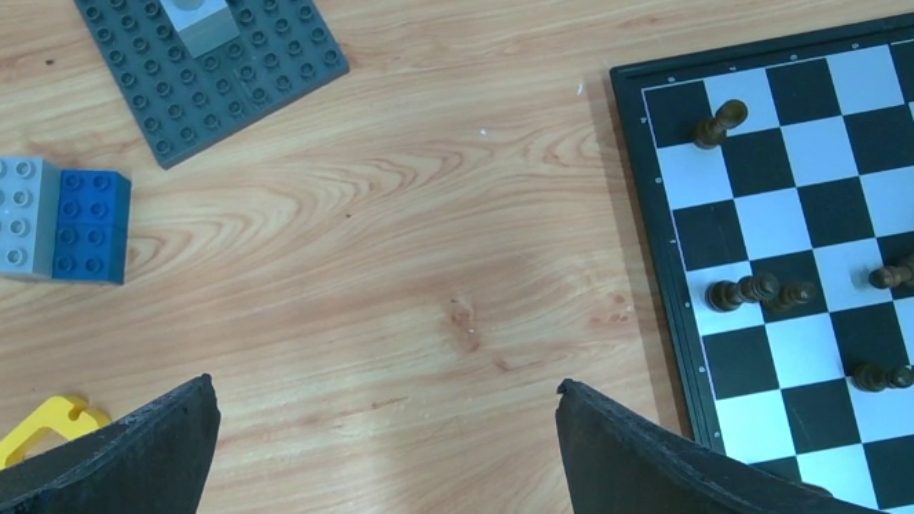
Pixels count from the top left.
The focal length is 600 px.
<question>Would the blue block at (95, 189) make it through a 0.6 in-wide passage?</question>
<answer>no</answer>
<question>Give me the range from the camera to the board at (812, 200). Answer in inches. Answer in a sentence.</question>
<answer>The board at (812, 200) sits about 12.8 in away.</answer>
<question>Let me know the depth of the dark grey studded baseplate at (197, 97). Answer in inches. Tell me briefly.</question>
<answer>14.0 in, roughly.</answer>
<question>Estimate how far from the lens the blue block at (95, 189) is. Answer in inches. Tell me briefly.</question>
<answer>13.3 in or so.</answer>
